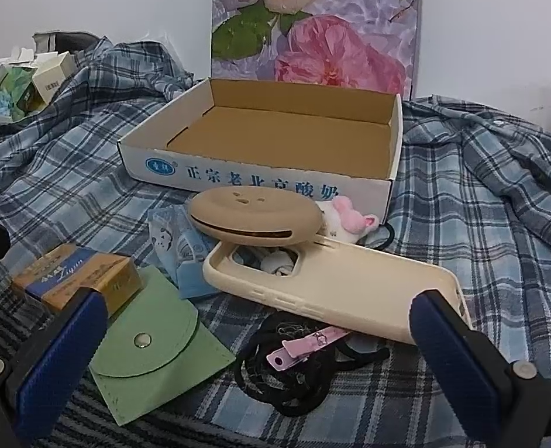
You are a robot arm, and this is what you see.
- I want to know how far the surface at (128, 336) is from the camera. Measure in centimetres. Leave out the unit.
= 17.9
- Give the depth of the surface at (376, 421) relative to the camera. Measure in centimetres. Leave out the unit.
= 15.0
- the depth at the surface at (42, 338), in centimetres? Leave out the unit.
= 7.4
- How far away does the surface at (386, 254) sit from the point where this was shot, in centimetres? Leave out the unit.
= 21.9
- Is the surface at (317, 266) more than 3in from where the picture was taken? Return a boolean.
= True
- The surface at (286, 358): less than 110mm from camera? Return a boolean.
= False
